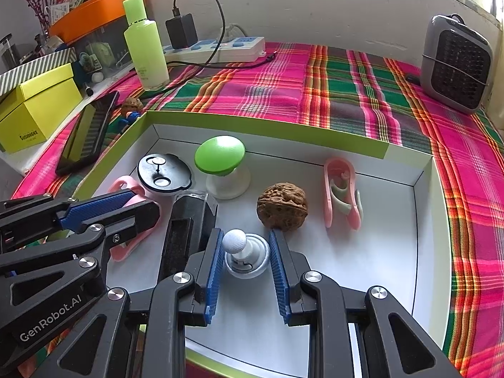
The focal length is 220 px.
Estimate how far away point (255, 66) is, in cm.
30.0
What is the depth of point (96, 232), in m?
0.09
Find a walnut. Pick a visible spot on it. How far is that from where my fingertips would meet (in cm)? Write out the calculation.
Where the fingertips would meet: at (245, 241), depth: about 12.9 cm
Walnut: at (282, 205), depth: about 11.8 cm
Forward = object depth - fingertip depth = 11.8 - 12.9 = -1.1 cm
Right of the fingertips: about 2.0 cm
Down from the fingertips: about -2.3 cm
Straight-line distance = sqrt(forward^2 + right^2 + down^2) = sqrt((-1.1)^2 + 2.0^2 + (-2.3)^2) = 3.2 cm
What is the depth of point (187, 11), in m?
0.43
